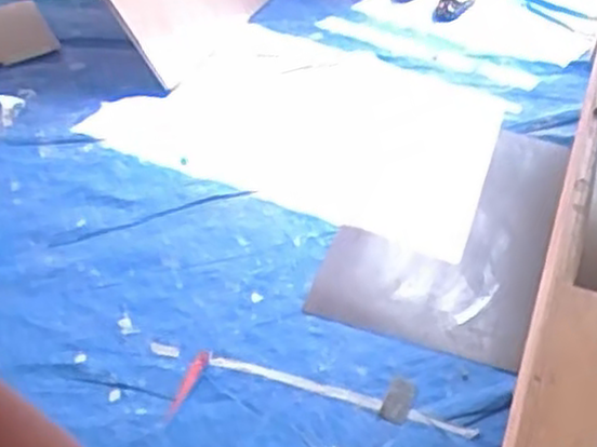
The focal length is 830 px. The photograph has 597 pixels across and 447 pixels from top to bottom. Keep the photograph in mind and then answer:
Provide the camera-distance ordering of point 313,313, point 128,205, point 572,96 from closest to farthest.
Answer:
point 313,313
point 128,205
point 572,96

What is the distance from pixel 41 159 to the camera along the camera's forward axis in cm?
208.4

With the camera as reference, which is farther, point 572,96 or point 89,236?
point 572,96

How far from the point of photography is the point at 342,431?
1.564 meters

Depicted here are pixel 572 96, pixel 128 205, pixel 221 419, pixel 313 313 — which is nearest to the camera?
pixel 221 419

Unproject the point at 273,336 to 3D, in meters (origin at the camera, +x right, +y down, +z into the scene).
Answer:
(-0.049, 0.230, 1.719)

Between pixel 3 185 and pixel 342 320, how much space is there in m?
0.862

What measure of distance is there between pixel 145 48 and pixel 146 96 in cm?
13.1

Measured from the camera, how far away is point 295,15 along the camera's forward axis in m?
2.487

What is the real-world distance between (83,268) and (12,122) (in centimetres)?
56.5

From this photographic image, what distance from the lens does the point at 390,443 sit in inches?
60.94

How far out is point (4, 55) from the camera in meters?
2.372

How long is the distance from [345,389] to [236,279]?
14.54 inches

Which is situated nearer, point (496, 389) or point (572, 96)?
point (496, 389)

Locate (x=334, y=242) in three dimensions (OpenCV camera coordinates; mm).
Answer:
(83, 41, 1853)

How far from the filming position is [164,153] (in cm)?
231.7

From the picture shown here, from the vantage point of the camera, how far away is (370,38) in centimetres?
241.7

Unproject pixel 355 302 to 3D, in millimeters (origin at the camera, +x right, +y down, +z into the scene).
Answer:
(124, 170, 1778)

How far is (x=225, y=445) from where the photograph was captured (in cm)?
152.5

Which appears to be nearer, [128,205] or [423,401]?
[423,401]

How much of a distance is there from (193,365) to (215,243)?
0.331 metres

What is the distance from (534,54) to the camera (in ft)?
8.511

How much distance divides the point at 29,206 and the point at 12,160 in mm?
193
